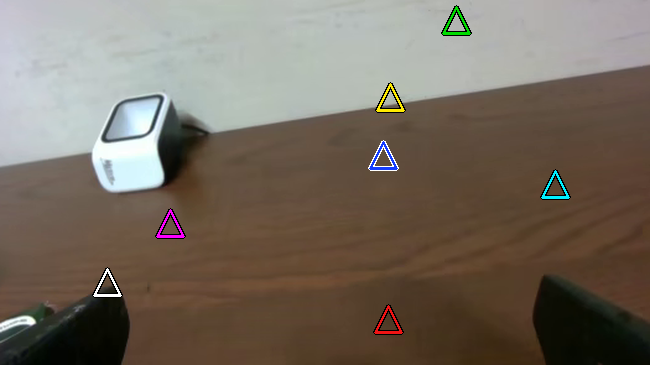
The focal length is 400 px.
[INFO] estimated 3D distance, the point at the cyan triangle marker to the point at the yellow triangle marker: 277 mm
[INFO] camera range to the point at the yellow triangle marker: 593 mm
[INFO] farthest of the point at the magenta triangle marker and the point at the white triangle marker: the point at the magenta triangle marker
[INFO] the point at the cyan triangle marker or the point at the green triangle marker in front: the point at the cyan triangle marker
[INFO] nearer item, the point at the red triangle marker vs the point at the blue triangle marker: the point at the red triangle marker
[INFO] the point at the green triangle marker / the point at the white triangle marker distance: 517 mm
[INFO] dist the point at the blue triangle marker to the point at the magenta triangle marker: 252 mm
